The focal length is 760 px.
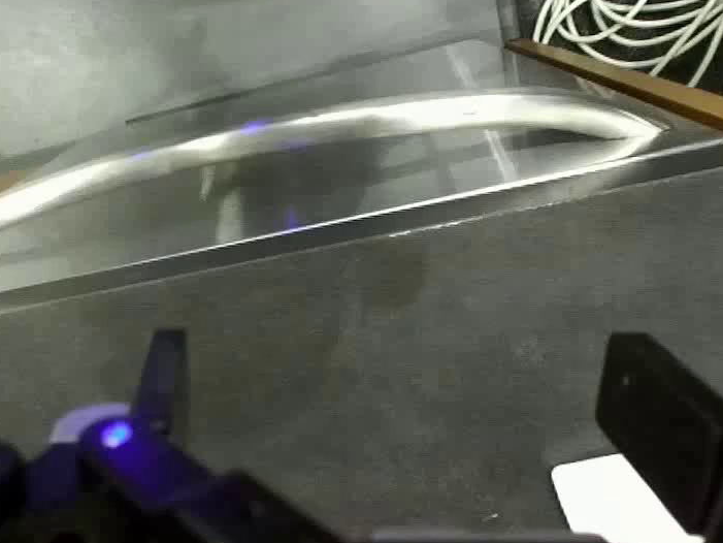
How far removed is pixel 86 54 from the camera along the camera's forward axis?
97.4cm

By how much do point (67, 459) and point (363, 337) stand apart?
1.039 feet

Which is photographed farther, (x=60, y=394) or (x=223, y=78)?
(x=223, y=78)

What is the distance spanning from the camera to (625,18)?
1199mm

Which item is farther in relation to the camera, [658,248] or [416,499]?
[416,499]

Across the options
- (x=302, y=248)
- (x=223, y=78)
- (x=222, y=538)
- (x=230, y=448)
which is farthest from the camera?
(x=223, y=78)

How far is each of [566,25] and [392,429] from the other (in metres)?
0.93

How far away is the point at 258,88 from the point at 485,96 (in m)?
0.58

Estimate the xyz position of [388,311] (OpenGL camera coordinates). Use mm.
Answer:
(14, -22, -418)

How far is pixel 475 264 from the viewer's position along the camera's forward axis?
0.41 metres

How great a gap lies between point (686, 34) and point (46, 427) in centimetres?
111.5

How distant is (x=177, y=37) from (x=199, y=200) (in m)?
0.52

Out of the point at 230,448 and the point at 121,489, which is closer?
the point at 121,489

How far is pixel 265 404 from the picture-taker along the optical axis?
1.428 ft

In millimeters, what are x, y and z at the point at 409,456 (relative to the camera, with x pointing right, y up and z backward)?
(27, -109, -450)

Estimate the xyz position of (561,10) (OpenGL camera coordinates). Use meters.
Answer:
(0.292, 0.387, -1.181)

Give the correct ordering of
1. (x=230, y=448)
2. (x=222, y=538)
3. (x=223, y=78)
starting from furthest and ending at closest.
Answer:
1. (x=223, y=78)
2. (x=230, y=448)
3. (x=222, y=538)

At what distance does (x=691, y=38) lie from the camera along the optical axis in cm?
121.4

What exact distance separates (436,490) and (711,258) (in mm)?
195

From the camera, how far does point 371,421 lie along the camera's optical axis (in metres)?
0.44

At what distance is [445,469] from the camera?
0.45 m

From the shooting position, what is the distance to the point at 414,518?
18.30 inches

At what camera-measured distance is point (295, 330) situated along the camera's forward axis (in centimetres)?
42.0
